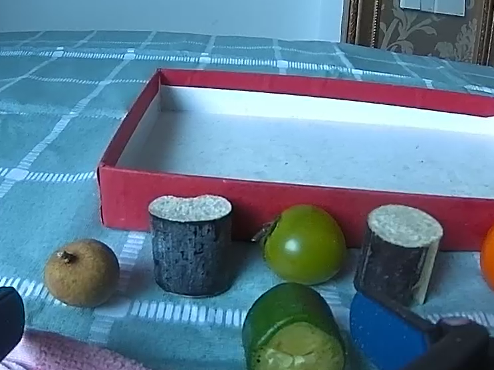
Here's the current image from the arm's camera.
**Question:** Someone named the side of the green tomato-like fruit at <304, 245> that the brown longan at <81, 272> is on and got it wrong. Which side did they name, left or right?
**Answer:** right

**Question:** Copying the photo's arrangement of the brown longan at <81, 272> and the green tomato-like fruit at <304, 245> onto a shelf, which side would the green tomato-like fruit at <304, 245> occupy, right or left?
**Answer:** right

